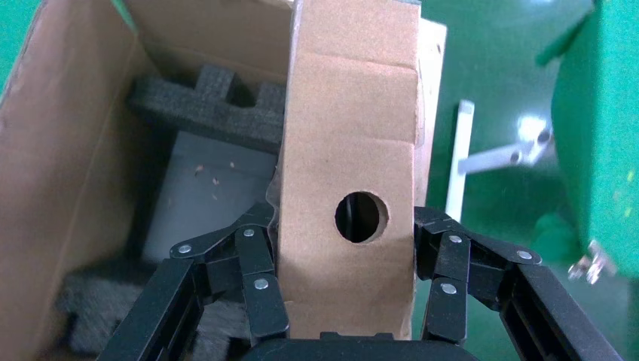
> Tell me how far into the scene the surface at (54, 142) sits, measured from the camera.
~296 mm
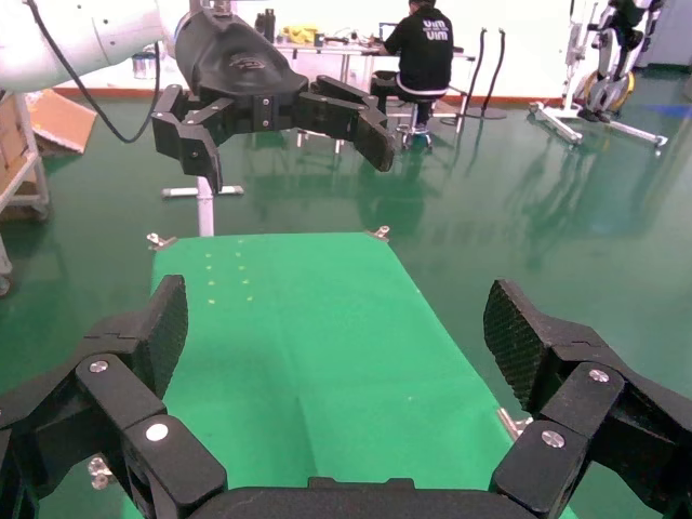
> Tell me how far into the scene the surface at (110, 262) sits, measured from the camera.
~1981 mm
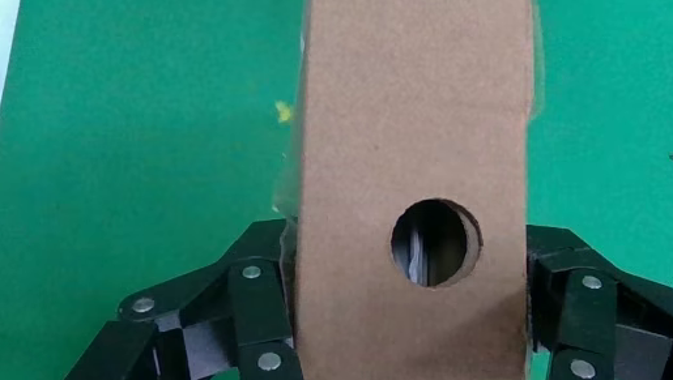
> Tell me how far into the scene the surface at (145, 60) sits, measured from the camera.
~329 mm
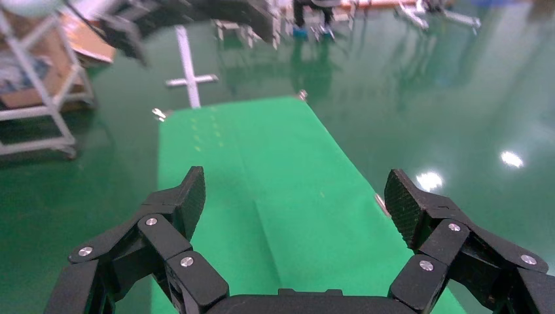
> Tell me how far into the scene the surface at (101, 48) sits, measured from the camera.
~2855 mm
